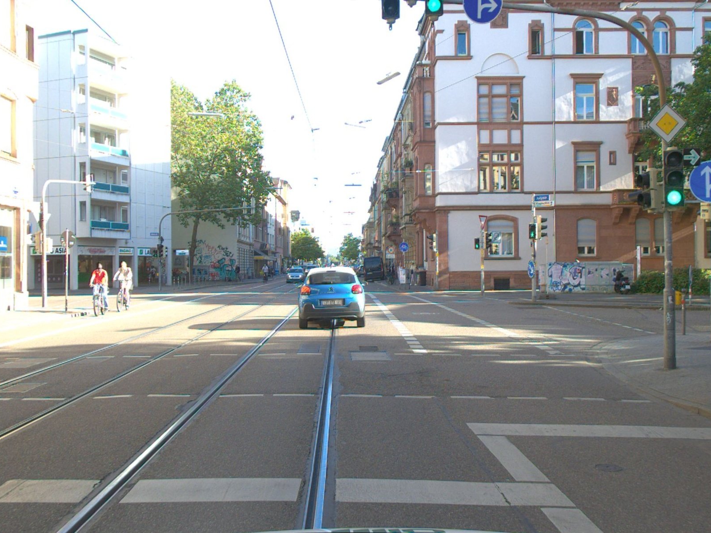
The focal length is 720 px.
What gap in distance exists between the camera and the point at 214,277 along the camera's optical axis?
69.3 meters

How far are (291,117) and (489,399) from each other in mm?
30060

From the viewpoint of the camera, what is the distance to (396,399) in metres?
8.54

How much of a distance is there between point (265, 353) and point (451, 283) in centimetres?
3144

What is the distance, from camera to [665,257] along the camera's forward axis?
43734mm

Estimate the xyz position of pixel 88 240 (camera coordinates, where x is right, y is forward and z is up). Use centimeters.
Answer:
(-2033, 5443, 185)

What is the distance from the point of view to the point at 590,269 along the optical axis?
3926 centimetres

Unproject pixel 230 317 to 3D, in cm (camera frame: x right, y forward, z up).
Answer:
(-388, 2229, -151)

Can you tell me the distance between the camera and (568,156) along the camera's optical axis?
4363cm

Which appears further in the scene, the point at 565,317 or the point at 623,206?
the point at 623,206

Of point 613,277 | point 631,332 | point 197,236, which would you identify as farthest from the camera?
point 197,236

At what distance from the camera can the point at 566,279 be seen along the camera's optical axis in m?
39.3

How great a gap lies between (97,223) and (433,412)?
50216 mm

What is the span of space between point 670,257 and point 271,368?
38.6 metres

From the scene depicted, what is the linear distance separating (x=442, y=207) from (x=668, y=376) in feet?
110

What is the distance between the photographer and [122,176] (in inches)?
2263

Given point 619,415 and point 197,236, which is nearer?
point 619,415

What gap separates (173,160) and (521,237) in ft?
155

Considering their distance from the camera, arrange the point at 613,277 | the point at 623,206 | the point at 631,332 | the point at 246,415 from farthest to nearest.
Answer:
the point at 623,206 > the point at 613,277 > the point at 631,332 > the point at 246,415

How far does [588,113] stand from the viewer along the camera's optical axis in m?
43.9

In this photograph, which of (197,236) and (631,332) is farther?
(197,236)

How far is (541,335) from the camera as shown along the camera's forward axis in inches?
640

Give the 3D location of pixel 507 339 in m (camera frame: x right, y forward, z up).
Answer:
(3.19, 15.07, -1.46)
